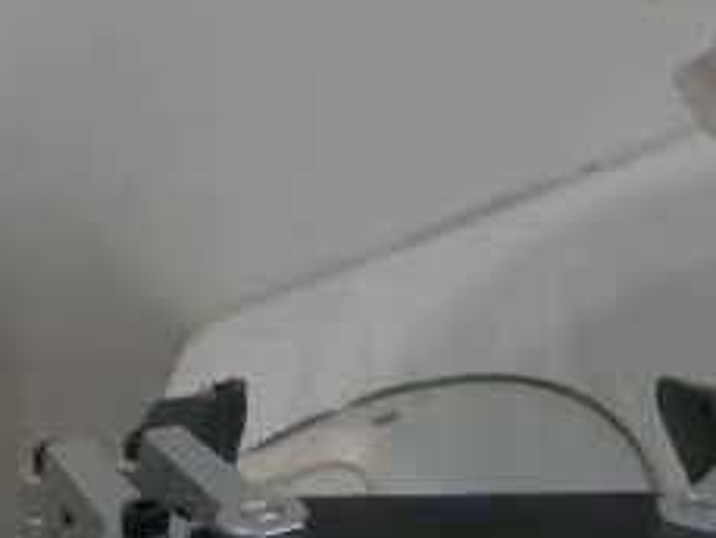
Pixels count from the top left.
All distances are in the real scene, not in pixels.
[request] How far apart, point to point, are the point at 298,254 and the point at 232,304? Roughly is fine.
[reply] 65 mm
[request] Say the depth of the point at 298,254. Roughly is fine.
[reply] 769 mm
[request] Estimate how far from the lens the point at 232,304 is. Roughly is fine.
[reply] 788 mm
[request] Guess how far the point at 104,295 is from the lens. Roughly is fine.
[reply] 791 mm
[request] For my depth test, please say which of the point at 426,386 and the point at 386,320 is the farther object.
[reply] The point at 386,320
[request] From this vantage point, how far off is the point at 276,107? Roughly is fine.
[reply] 725 mm
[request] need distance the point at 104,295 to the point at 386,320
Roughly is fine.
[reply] 247 mm
